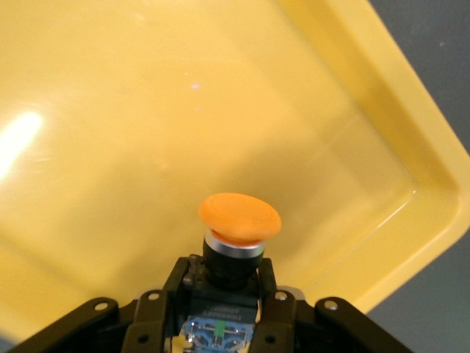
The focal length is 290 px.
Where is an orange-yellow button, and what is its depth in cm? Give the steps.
Pixel: (240, 218)
Edges: (201, 218), (280, 218)
Size in pixels = 280 − 201 = 79 px
True size ≈ 3.8 cm
Depth = focal length × true size / size in pixels = 290 × 3.8 / 79 = 13.9 cm
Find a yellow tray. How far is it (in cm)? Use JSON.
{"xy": [142, 108], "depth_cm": 15.9}
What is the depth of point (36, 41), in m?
0.142
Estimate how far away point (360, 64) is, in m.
0.148
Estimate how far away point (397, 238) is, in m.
0.195
